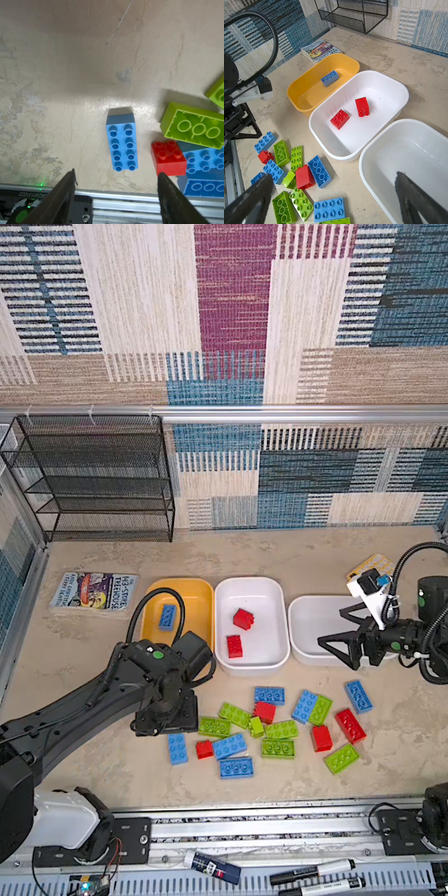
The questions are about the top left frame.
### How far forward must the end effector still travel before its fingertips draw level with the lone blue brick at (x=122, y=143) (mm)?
~49 mm

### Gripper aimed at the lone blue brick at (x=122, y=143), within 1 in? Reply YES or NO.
YES

